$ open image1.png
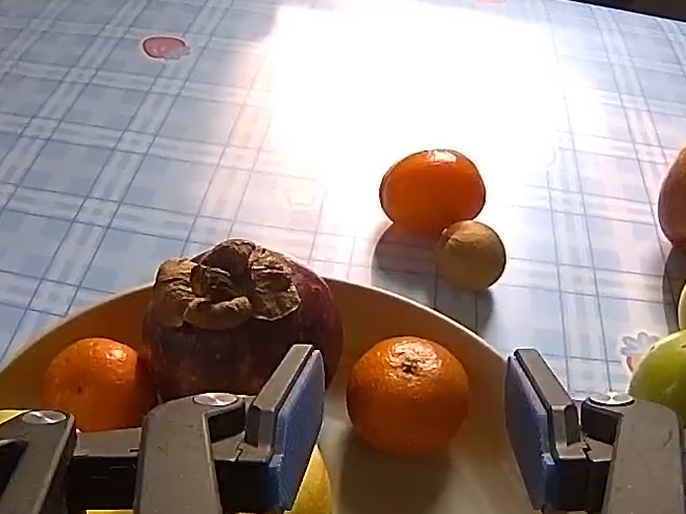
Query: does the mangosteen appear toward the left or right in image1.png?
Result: left
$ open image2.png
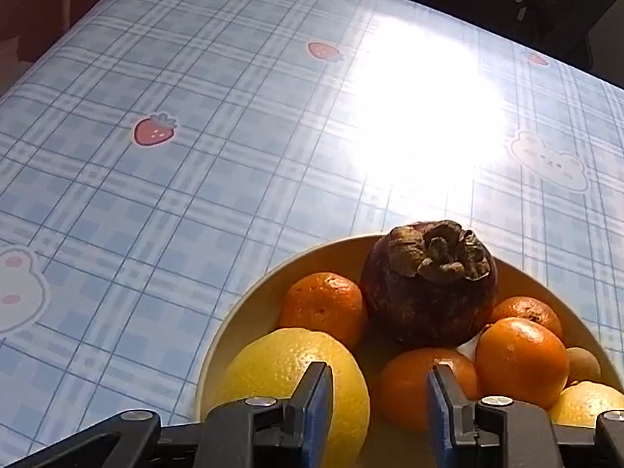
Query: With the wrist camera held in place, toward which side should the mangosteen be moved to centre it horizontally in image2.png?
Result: left
